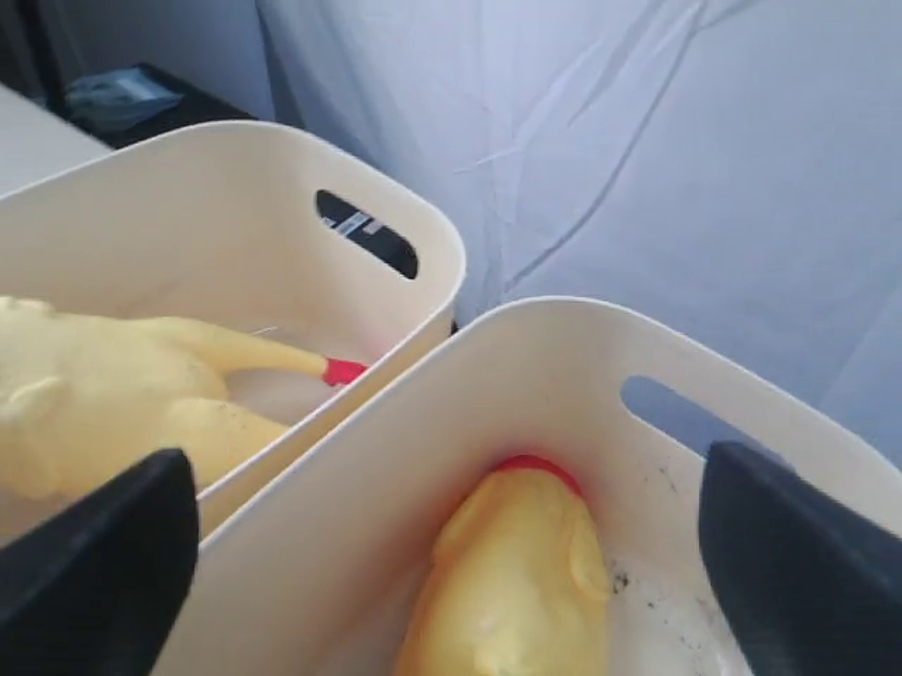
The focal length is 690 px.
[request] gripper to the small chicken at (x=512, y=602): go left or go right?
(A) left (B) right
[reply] (B)
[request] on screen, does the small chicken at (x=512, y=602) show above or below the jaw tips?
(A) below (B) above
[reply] (A)
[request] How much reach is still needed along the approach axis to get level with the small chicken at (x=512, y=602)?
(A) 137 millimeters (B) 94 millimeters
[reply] (B)
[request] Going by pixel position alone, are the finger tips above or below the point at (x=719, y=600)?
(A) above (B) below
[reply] (A)
